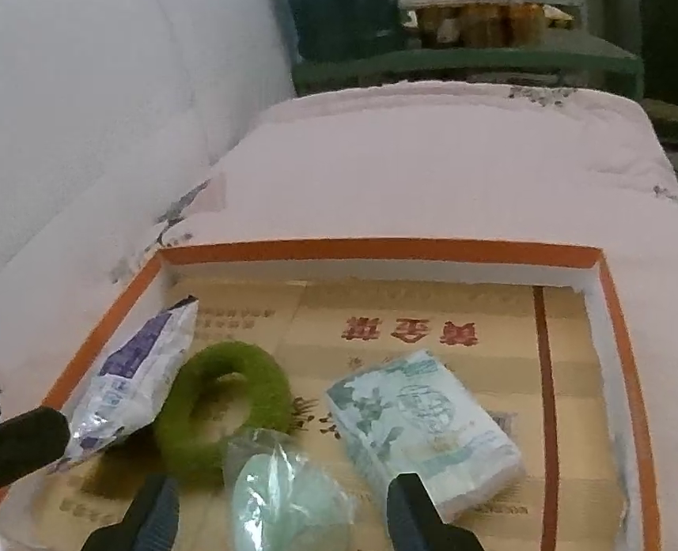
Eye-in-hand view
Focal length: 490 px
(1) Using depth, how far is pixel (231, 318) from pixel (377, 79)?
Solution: The 3D distance between pixel (231, 318) and pixel (377, 79) comes to 0.925 m.
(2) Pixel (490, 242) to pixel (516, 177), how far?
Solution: From pixel (490, 242) to pixel (516, 177) it is 0.176 m.
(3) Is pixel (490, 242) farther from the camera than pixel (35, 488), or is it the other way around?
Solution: In this photo, of pixel (490, 242) and pixel (35, 488), the more distant one is pixel (490, 242).
